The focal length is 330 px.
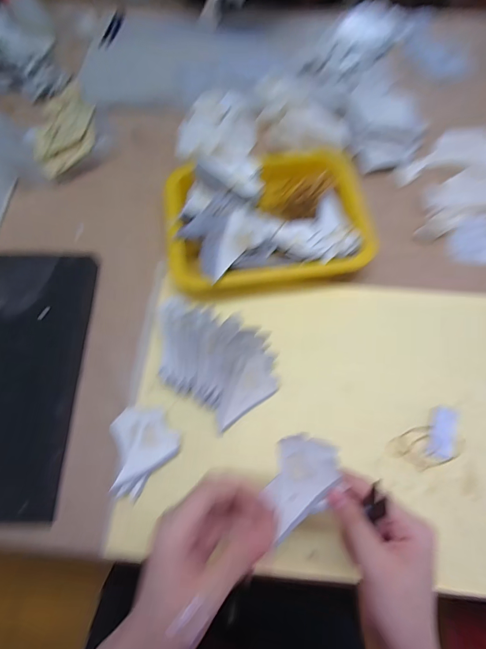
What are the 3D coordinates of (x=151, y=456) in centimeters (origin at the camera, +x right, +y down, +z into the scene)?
(-9.6, 13.7, 34.7)

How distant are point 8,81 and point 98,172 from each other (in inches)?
9.98

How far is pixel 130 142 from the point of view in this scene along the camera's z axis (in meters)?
0.515

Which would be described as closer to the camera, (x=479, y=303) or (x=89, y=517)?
(x=89, y=517)

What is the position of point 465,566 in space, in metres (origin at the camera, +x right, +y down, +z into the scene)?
(0.211, 0.229, 0.316)

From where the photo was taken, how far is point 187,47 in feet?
1.990

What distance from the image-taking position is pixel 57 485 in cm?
34.1

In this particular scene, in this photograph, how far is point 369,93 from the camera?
556 millimetres

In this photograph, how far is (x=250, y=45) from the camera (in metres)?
0.610

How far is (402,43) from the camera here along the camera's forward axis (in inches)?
24.37

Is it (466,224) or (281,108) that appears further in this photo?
(281,108)

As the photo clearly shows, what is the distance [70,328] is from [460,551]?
47.5cm

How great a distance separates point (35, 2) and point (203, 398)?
74.0 centimetres

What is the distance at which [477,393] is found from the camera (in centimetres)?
37.2

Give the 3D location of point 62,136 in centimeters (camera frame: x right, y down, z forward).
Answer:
(-27.3, -28.4, 50.2)

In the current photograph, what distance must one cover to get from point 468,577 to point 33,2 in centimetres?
100.7

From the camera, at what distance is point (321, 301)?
0.440m

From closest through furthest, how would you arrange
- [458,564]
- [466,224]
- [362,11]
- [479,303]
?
[458,564], [479,303], [466,224], [362,11]

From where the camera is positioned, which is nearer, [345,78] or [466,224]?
[466,224]

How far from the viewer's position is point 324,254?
16.60 inches

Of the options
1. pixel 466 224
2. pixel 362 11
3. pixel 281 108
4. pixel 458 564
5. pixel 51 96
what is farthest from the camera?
pixel 362 11

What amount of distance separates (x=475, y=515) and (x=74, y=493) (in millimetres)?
405

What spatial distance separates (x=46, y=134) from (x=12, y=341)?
0.329 meters
